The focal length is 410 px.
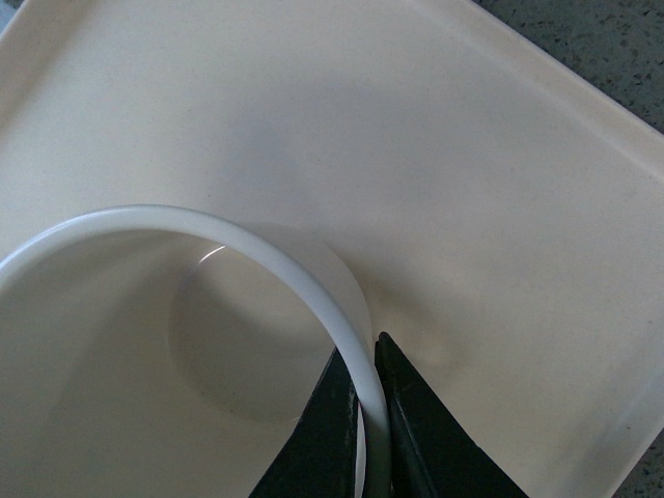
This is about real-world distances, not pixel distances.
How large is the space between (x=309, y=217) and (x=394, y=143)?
0.047 meters

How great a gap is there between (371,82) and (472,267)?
0.290 ft

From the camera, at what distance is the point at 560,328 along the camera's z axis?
0.170m

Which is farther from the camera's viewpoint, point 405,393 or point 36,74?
point 36,74

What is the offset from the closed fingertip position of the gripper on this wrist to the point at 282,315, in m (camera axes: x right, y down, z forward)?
(-0.028, 0.002, 0.064)

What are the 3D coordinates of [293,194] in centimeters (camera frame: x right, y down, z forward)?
(-1.6, -2.5, 17.2)

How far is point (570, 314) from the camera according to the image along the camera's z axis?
0.559 feet

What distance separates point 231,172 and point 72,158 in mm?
69

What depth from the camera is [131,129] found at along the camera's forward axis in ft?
0.570

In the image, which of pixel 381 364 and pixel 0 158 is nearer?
pixel 381 364

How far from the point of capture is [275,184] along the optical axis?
0.565 ft

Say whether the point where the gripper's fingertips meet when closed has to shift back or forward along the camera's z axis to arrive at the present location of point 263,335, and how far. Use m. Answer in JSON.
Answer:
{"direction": "forward", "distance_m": 0.064}

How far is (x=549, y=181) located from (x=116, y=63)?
0.190m

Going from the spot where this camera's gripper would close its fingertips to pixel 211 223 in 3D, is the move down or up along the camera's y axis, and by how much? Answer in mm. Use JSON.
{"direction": "up", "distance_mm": 28}

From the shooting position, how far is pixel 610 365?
170 mm

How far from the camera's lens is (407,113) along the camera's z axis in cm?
17.3

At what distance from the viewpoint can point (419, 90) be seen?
174 mm

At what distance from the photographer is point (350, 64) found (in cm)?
17.4

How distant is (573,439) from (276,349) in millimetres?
128

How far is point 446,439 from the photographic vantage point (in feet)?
0.219

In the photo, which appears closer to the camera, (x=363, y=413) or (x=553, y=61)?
(x=363, y=413)

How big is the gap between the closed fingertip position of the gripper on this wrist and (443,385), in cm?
8.5

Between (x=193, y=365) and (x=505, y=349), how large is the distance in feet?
0.415

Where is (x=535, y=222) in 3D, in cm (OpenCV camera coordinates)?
(8.5, -1.3, 17.2)

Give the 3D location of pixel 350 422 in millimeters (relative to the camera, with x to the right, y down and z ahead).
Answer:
(3, 28, 69)
